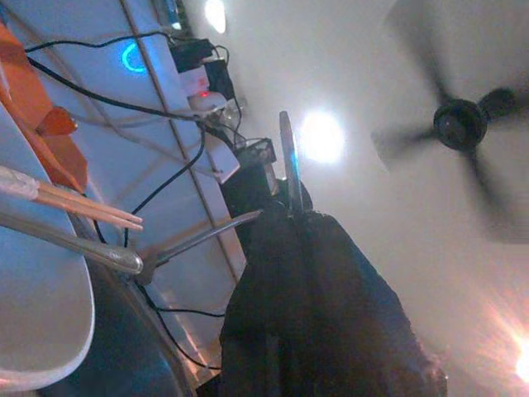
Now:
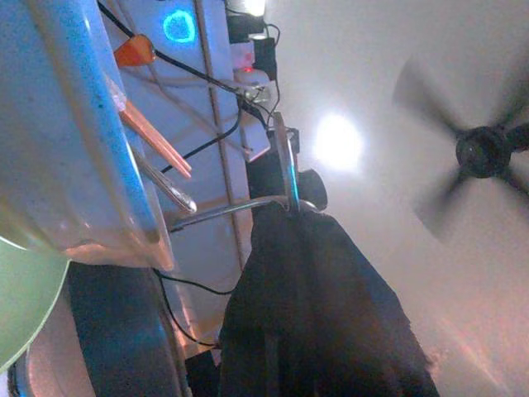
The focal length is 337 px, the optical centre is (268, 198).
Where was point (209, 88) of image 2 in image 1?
[168, 120]
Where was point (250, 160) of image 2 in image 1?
[222, 181]
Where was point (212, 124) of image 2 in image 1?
[176, 154]
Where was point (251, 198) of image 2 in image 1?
[232, 217]
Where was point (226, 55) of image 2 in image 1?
[177, 85]
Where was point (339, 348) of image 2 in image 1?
on the gripper
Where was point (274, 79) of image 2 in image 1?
[233, 97]
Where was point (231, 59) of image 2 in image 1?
[183, 88]
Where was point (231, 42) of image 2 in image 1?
[180, 72]
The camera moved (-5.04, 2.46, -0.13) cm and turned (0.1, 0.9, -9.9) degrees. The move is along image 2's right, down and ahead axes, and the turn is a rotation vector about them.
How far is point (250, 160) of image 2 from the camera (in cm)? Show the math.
In image 1: (222, 181)
Lens distortion: small
Without the rotation = (222, 181) rotated by (-0.1, -0.9, 9.9) degrees = (220, 173)
Parallax in x = 220 - 250 = -30 px
Pixels from centre = 220 - 268 = -48 px
Depth = (focal length * move right - pixels from centre * move ahead) / parallax = (337 * (-5.04) - (-48) * (-0.13)) / (-30) = (-1698.48 - 6.24) / (-30) = -1704.72 / (-30) = 56.8 cm
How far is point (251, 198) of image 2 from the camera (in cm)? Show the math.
In image 1: (232, 217)
Lens distortion: small
Without the rotation = (232, 217) rotated by (-0.1, -0.9, 9.9) degrees = (224, 211)
Parallax in x = 224 - 251 = -27 px
Pixels from centre = 224 - 268 = -44 px
Depth = (focal length * move right - pixels from centre * move ahead) / parallax = (337 * (-5.04) - (-44) * (-0.13)) / (-27) = (-1698.48 - 5.72) / (-27) = -1704.2 / (-27) = 63.1 cm
